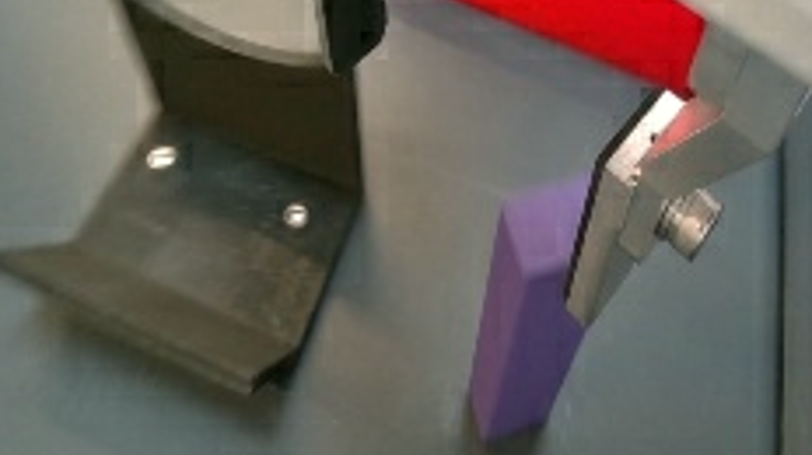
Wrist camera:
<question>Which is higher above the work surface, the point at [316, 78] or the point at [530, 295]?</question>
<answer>point at [530, 295]</answer>
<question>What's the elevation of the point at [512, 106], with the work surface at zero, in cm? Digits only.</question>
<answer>0.0</answer>
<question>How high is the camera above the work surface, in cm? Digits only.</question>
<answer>22.7</answer>
